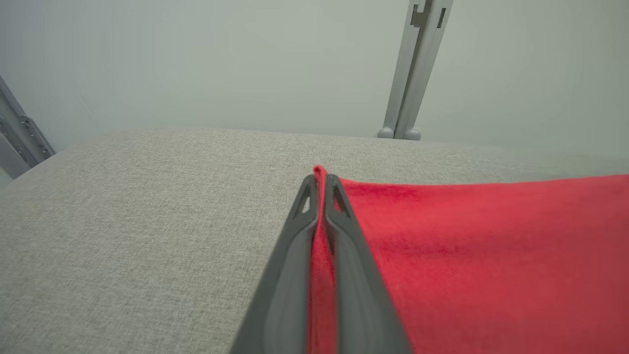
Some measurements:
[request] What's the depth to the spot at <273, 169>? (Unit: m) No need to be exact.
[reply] Estimated at 0.24 m.
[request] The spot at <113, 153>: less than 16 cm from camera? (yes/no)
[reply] no
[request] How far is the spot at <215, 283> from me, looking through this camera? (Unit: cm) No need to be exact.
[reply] I'd estimate 15 cm.
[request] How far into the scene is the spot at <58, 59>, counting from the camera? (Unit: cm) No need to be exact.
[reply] Roughly 51 cm from the viewpoint.
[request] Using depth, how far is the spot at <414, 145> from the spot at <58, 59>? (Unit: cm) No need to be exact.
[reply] Close to 79 cm.
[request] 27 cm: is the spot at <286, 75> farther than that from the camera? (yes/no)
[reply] yes
